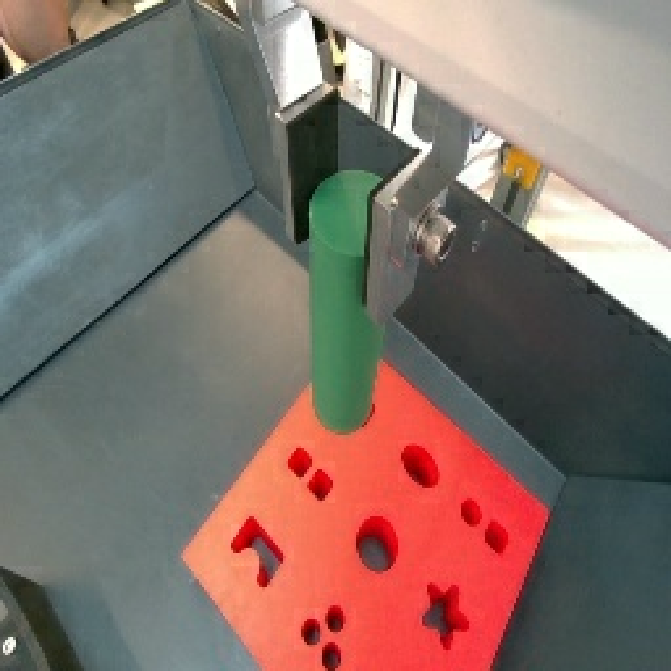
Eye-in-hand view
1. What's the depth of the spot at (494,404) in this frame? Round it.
The spot at (494,404) is at a depth of 46 cm.
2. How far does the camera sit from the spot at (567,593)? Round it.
Looking through the camera, the spot at (567,593) is about 35 cm away.
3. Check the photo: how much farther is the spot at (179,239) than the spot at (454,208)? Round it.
The spot at (179,239) is farther from the camera than the spot at (454,208) by 17 cm.
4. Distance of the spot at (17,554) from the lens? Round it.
In this image, the depth of the spot at (17,554) is roughly 39 cm.
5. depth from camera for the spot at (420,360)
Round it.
The depth of the spot at (420,360) is 49 cm.
